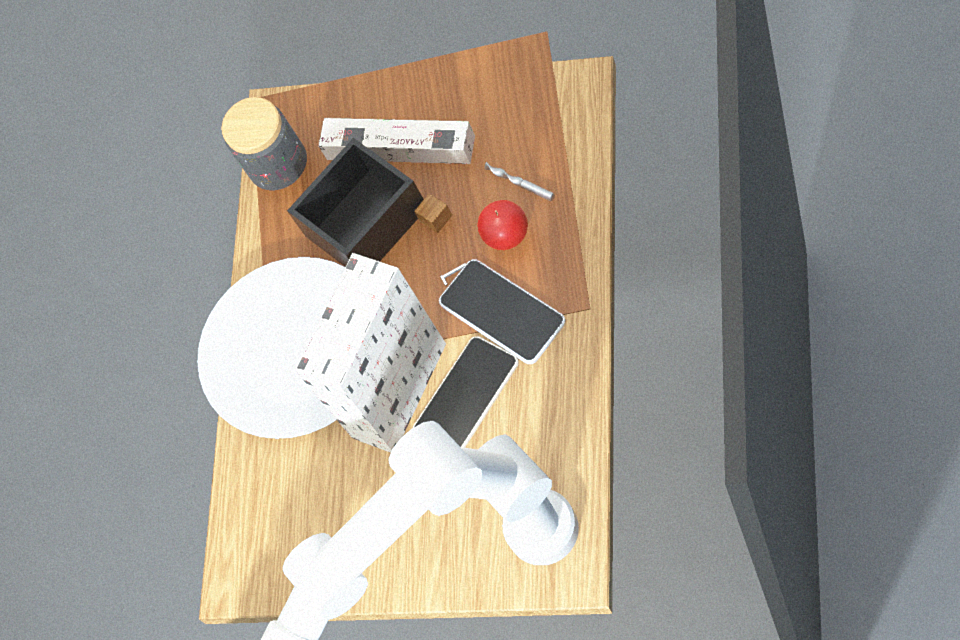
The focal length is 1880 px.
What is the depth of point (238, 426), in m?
2.35
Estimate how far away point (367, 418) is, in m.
2.20
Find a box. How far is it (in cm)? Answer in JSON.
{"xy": [372, 353], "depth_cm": 215.9}
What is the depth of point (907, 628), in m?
2.73
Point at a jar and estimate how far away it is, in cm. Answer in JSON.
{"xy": [264, 143], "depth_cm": 240.0}
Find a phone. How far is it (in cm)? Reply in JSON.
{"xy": [470, 389], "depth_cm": 231.5}
